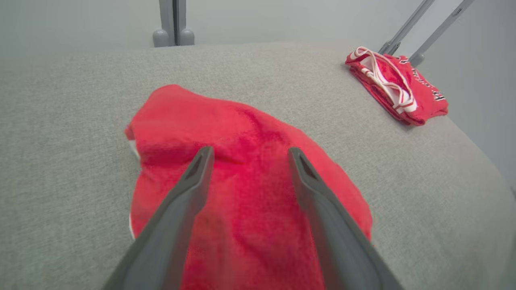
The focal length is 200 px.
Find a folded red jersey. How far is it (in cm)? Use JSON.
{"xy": [397, 86], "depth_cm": 31.0}
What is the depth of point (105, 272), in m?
0.123
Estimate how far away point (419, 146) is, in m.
0.287
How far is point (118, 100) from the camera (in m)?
0.205
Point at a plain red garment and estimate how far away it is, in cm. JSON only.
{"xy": [250, 120], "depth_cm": 13.1}
